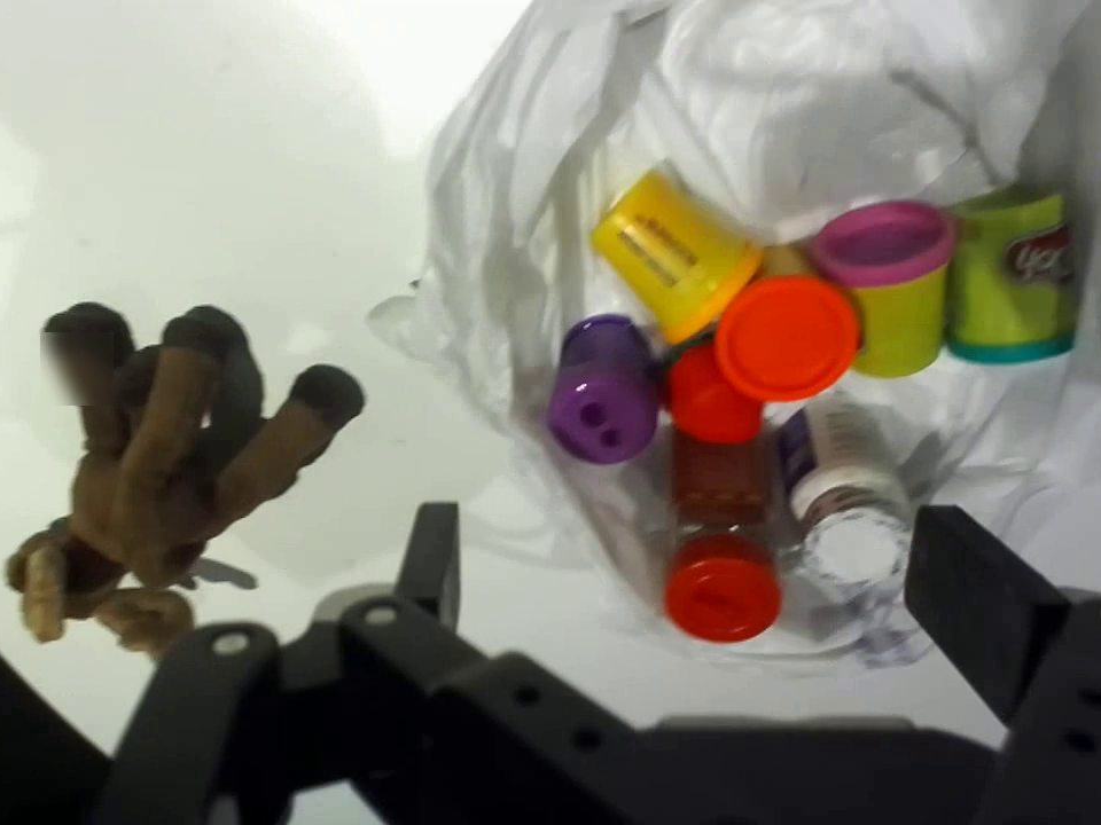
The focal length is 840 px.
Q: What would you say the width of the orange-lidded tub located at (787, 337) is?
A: ~5.3cm
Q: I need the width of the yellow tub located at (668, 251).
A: ~5.8cm
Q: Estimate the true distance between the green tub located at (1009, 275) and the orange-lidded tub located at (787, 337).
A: ~8.1cm
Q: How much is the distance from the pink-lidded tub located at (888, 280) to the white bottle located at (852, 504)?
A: ~8.5cm
